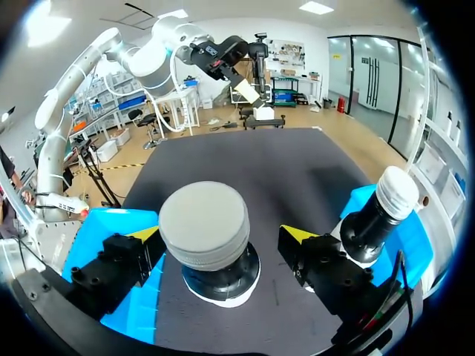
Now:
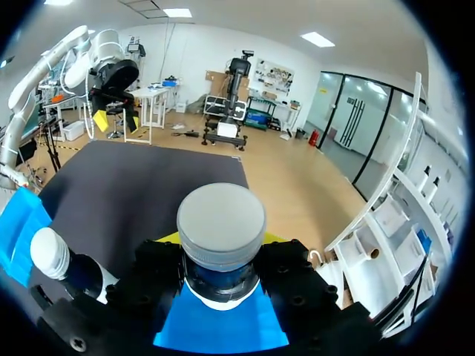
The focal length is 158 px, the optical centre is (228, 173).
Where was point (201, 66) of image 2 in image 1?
hidden
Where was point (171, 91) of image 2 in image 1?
[195, 90]
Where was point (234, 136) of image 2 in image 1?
[272, 117]
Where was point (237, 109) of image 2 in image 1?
[266, 91]
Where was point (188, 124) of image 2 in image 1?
[222, 117]
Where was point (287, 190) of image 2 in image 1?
hidden
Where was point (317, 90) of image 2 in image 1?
[330, 56]
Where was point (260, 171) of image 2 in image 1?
hidden
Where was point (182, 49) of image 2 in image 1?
hidden
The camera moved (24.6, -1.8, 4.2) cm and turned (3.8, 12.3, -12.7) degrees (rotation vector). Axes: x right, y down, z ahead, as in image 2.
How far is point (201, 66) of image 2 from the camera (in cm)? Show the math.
In image 1: hidden, so can't triangulate
Depth by eye ≈ 312.8 cm
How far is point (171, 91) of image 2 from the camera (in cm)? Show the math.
In image 1: (195, 90)
Lens distortion: too large to triangulate
Depth by eye ≈ 318.1 cm
